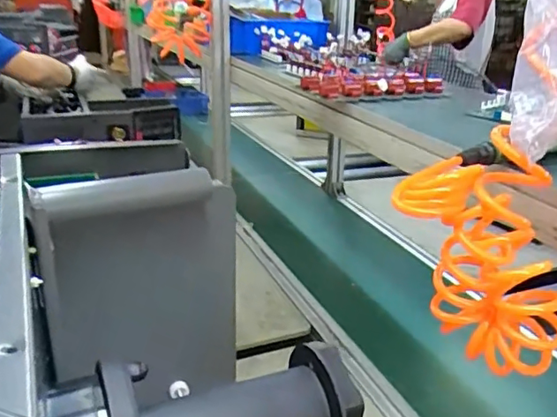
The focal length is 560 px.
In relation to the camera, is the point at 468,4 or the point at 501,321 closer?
the point at 501,321

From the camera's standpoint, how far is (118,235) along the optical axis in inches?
16.30

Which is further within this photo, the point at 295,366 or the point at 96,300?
the point at 96,300

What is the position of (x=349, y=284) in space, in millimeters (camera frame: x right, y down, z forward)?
(144, 154, 1116)

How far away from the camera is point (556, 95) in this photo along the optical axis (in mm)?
393

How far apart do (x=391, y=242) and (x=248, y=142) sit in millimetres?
888

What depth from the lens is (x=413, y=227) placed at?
1.326 m

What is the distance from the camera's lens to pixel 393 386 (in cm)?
83.2

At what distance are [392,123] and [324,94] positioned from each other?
0.151m

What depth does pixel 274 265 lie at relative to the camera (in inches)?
47.72

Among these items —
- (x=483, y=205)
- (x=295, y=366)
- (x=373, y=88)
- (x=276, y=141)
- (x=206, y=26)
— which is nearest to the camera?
(x=295, y=366)

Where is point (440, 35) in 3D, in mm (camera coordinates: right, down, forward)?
(539, -577, 1828)

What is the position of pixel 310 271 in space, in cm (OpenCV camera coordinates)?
(6.9, 13.5, 119.6)

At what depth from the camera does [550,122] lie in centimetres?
39.1

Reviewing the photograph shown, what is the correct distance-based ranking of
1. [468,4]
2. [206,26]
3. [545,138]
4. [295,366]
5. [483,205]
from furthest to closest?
[468,4], [206,26], [483,205], [545,138], [295,366]

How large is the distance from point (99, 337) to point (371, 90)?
1.974 feet

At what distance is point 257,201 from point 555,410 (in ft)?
3.129

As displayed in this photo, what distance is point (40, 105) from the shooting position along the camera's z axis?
1.670 metres

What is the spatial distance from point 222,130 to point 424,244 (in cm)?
57.3

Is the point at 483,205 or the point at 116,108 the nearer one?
the point at 483,205

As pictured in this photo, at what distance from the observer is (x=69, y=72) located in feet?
5.161

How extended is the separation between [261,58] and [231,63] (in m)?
0.074

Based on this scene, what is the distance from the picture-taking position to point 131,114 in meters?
1.529
